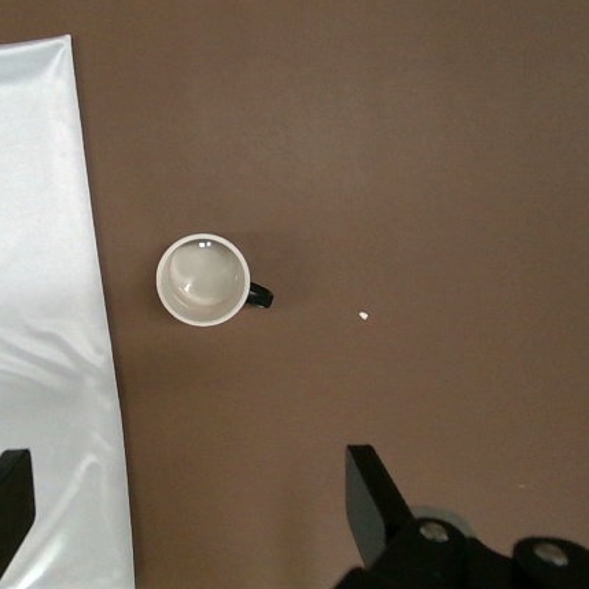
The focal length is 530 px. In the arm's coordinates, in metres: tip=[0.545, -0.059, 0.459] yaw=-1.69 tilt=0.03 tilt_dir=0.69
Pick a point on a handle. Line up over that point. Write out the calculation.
Handle: at (260, 297)
Spot straight below the gripper: (220, 275)
Gap right in the image ≈ 0.045 m
Gap up in the image ≈ -0.025 m
Image right, in the arm's axes = (cos(yaw), sin(yaw)) = (cos(-1.69), sin(-1.69)) = (-0.119, -0.993)
Image up, in the arm's axes = (-sin(yaw), cos(yaw)) = (0.993, -0.119)
Move = gap right × image right + gap up × image up = 0.045 × (-0.119, -0.993) + (-0.025) × (0.993, -0.119) = (-0.030, -0.042) m
Target = tip + move = (0.545, -0.059) + (-0.030, -0.042) = (0.515, -0.101) m
Length of the move = √((-0.030)² + (-0.042)²) = 0.052 m
Already lined up (within 0.02 m)? 0.052 ≥ 0.02, so no
